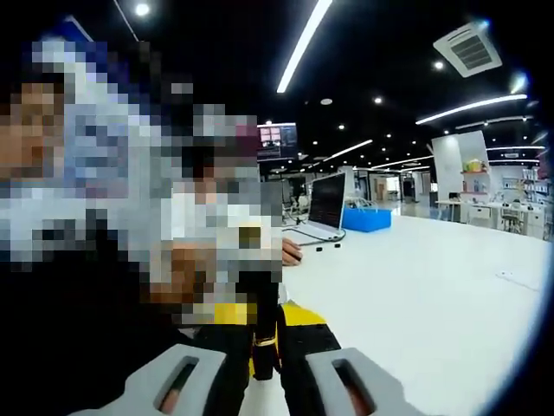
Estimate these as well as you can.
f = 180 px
Q: Measure how far the laptop at (326, 204) and the surface at (378, 188) are from each other. In centimetres, please. Roughly is fine.
A: about 468 centimetres
Q: I need to know which is nearer the camera, the laptop at (326, 204) or the surface at (292, 225).
A: the laptop at (326, 204)
Q: Estimate the distance between the camera and the blue box at (368, 219). In centimetres, please. Roughly is fine.
A: about 70 centimetres
Q: whether the surface at (331, 159) is farther from the viewer than the surface at (382, 270)
A: yes
Q: How far does the camera sit from the surface at (285, 128) (centimetres)? Roughly is fine.
A: about 141 centimetres
Q: Please compute the straight-line distance between the surface at (382, 270) and the blue box at (368, 219). In centimetres, please. Roughly is fine.
A: about 39 centimetres
Q: Okay, the surface at (378, 188) versus the surface at (320, 265): which one's closer to the camera?
A: the surface at (320, 265)
Q: What's the distance to the surface at (366, 181) from the camera position (centimetres)? Roughly is fine.
A: about 441 centimetres
